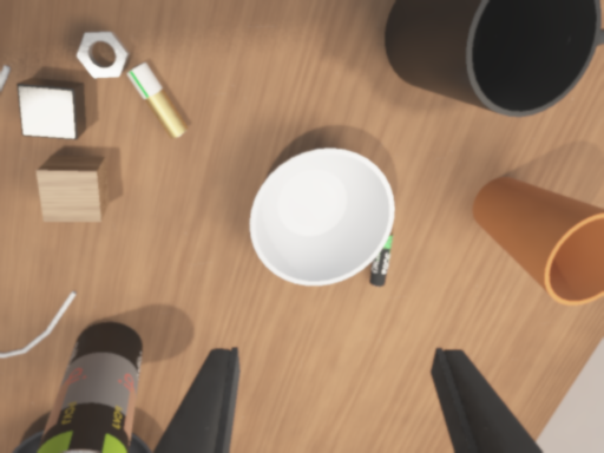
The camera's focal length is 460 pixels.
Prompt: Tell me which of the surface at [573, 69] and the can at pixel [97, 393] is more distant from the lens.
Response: the can at pixel [97, 393]

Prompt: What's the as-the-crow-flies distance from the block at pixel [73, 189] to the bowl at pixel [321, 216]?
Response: 183 millimeters

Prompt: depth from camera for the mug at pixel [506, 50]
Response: 316 millimeters

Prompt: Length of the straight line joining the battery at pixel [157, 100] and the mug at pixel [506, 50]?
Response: 240 millimeters

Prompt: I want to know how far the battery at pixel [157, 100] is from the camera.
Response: 305 millimeters

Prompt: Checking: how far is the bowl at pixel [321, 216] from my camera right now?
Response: 378 millimeters

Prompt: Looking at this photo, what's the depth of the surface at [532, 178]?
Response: 413 millimeters

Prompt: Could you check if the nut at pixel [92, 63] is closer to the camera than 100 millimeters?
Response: no

